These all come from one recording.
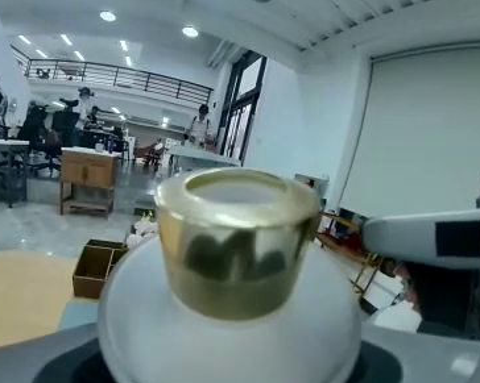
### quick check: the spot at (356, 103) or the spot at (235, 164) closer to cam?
the spot at (356, 103)

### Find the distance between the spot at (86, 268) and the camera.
0.53 m

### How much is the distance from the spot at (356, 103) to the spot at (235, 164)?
2.06 m

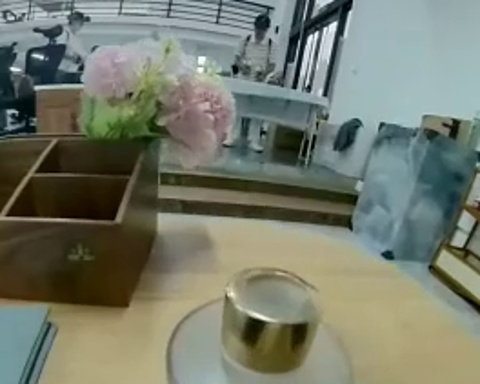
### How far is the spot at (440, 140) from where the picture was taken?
1.44 m

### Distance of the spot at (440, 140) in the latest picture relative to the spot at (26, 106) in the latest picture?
3.64 m

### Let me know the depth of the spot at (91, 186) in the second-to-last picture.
1.97 m

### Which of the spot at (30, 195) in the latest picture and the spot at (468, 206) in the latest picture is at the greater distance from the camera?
the spot at (468, 206) in the latest picture

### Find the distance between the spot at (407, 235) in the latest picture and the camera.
1.60 m

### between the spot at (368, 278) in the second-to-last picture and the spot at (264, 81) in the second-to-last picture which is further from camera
the spot at (264, 81) in the second-to-last picture

